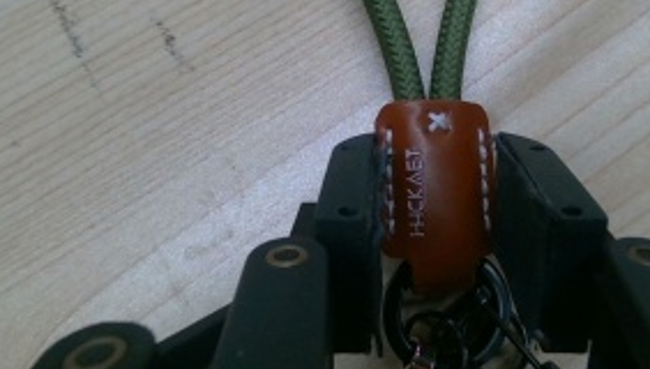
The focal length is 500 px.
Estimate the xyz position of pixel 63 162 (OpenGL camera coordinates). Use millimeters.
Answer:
(-63, 6, -129)

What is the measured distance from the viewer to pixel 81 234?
127 millimetres

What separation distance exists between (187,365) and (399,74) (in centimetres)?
5.9

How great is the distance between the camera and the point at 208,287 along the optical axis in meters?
0.12

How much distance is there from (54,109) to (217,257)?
0.181ft

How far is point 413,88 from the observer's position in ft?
0.30

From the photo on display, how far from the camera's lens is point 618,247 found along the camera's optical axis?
68mm

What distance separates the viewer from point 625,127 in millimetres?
108

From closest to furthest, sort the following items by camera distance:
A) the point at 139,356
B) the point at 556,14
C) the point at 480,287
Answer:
the point at 139,356, the point at 480,287, the point at 556,14

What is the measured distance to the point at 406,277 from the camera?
0.299 feet

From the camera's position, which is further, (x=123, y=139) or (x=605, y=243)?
(x=123, y=139)

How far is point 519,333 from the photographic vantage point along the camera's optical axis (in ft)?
0.29

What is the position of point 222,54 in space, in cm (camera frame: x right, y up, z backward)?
(-2.5, 3.2, -12.4)

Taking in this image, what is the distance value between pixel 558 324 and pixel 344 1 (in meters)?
0.09

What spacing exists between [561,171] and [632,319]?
27mm

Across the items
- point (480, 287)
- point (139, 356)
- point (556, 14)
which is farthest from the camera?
point (556, 14)

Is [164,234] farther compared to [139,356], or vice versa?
[164,234]

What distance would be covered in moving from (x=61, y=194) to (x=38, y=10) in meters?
0.05

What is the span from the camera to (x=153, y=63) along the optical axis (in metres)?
0.13

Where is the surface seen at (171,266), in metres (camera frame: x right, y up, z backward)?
(-0.035, -0.019, -0.124)

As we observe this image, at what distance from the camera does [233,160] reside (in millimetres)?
123

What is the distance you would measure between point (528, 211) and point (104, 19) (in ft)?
0.37

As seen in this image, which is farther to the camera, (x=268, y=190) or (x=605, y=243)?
(x=268, y=190)
